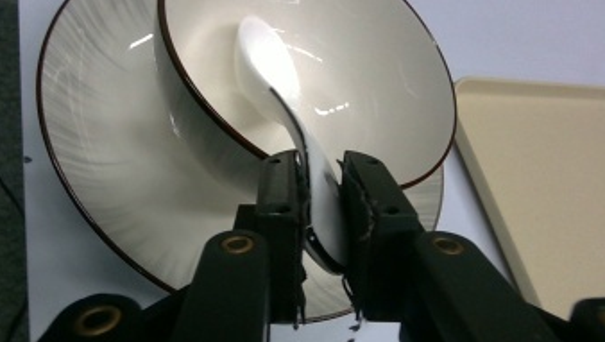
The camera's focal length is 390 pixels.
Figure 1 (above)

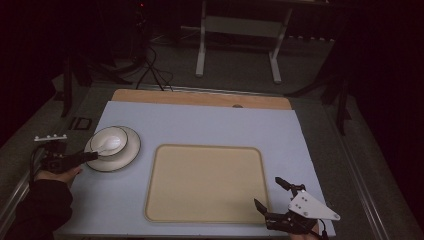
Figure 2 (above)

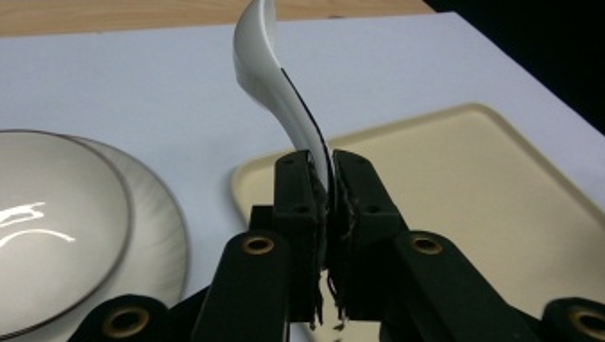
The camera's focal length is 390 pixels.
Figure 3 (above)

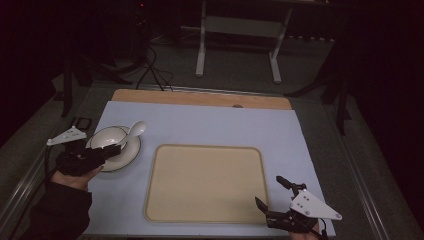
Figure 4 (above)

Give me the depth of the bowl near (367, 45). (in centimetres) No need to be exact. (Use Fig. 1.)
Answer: 17 cm
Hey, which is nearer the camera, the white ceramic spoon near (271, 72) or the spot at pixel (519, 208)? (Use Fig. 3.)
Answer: the white ceramic spoon near (271, 72)
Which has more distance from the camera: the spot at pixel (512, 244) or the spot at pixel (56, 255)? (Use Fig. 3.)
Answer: the spot at pixel (512, 244)
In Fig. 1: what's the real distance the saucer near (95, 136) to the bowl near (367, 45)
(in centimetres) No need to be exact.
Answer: 12 cm
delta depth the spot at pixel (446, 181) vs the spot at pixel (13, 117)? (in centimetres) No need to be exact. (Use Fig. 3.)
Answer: 12 cm
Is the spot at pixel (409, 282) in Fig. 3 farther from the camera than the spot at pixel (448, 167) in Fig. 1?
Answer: no
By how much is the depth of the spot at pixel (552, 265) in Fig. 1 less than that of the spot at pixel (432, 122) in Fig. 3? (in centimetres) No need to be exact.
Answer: 20 cm
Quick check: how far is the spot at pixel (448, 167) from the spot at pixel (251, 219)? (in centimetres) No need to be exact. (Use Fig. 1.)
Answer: 20 cm
